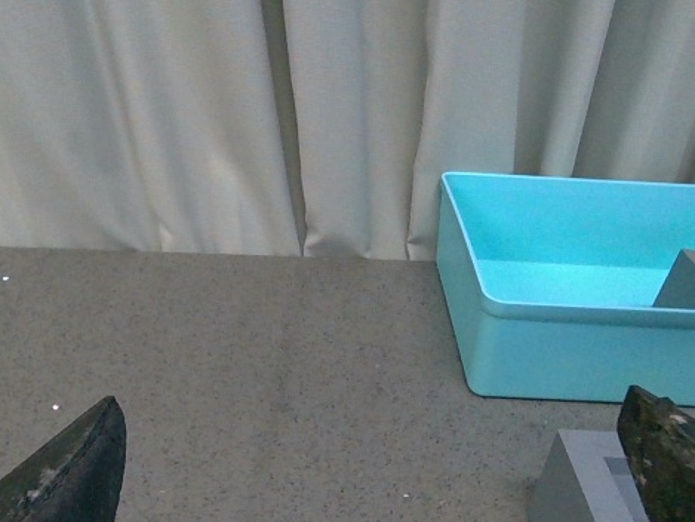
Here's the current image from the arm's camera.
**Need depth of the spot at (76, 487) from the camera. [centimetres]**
8 cm

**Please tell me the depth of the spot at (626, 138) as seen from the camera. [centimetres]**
65 cm

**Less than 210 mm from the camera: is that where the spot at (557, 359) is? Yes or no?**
No

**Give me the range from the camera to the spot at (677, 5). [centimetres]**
58 cm

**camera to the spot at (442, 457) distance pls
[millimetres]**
435 mm

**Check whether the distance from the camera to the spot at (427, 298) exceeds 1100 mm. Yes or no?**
No

